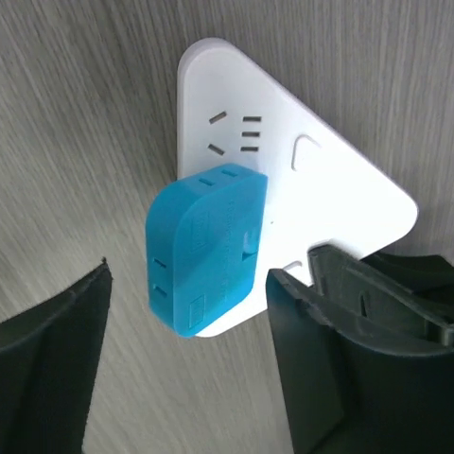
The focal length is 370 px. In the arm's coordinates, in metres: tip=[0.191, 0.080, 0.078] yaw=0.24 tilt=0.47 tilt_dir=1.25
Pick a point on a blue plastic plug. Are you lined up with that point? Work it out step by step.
Blue plastic plug: pixel (203, 221)
Spot straight below the gripper: (191, 274)
Offset right in the picture ≈ 0.003 m
Offset up in the picture ≈ 0.026 m
Picture right, in the arm's axes = (cos(yaw), sin(yaw)) = (cos(0.24), sin(0.24)) = (0.971, 0.238)
Picture up, in the arm's axes = (-sin(yaw), cos(yaw)) = (-0.238, 0.971)
Move = offset right × picture right + offset up × picture up = 0.003 × (0.971, 0.238) + 0.026 × (-0.238, 0.971) = (-0.003, 0.026) m
New position = tip + move = (0.191, 0.080) + (-0.003, 0.026) = (0.188, 0.106) m
Length of the move = √((-0.003)² + 0.026²) = 0.026 m
Lined up (within 0.02 m)? 0.026 ≥ 0.02, so no
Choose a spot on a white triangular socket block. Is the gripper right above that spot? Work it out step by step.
White triangular socket block: pixel (327, 196)
Spot straight below the gripper: (191, 274)
Offset right in the picture ≈ 0.069 m
Offset up in the picture ≈ 0.020 m
Picture right, in the arm's axes = (cos(yaw), sin(yaw)) = (cos(0.24), sin(0.24)) = (0.971, 0.238)
Picture up, in the arm's axes = (-sin(yaw), cos(yaw)) = (-0.238, 0.971)
Move = offset right × picture right + offset up × picture up = 0.069 × (0.971, 0.238) + 0.020 × (-0.238, 0.971) = (0.062, 0.036) m
New position = tip + move = (0.191, 0.080) + (0.062, 0.036) = (0.253, 0.116) m
Length of the move = √(0.062² + 0.036²) = 0.072 m
Lined up (within 0.02 m)? 0.072 ≥ 0.02, so no
